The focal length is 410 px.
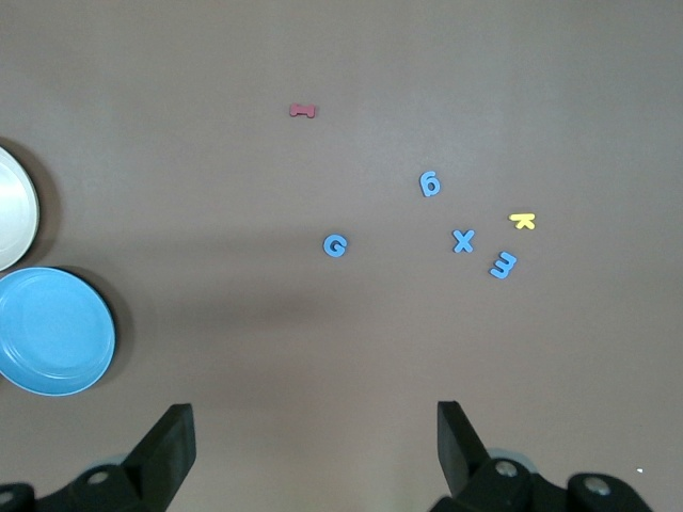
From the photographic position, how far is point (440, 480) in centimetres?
65.1

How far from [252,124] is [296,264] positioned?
204 mm

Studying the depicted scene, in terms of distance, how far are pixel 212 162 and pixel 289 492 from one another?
52.7cm

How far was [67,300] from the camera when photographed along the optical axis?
601mm

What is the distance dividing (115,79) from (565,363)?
762 mm

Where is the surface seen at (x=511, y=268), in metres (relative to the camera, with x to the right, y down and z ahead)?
(0.241, 0.015, 0.591)

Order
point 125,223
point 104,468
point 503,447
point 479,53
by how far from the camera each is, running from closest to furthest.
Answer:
point 104,468 → point 479,53 → point 125,223 → point 503,447

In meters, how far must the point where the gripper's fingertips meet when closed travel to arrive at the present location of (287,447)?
0.544

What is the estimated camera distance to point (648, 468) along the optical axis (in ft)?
2.097

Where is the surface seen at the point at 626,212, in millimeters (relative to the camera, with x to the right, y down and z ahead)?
(398, -63, 575)

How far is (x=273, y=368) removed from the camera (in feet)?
2.051

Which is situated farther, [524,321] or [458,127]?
[524,321]

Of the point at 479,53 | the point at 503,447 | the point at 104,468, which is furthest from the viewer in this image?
the point at 503,447

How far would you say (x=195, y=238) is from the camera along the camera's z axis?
1.953 ft

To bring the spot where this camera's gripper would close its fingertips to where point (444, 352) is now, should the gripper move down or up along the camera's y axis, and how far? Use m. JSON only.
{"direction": "down", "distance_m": 0.082}

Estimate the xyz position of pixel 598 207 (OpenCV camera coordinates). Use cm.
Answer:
(35.7, -7.1, 57.5)

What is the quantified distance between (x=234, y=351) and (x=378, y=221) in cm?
29.1

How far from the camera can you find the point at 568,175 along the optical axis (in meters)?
0.569

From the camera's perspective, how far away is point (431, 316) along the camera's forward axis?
0.607 meters

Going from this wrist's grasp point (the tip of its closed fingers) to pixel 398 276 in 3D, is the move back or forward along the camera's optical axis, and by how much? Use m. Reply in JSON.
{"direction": "forward", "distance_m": 0.434}

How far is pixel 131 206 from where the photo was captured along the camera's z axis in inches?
23.22

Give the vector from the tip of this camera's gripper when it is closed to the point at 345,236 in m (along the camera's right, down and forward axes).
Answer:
(0.013, -0.090, 0.426)

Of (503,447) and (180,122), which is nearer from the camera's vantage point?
(180,122)

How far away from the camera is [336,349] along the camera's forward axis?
0.618 metres

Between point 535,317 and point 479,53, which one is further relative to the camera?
point 535,317

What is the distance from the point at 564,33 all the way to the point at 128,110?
59.6 centimetres

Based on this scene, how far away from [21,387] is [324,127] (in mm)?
616
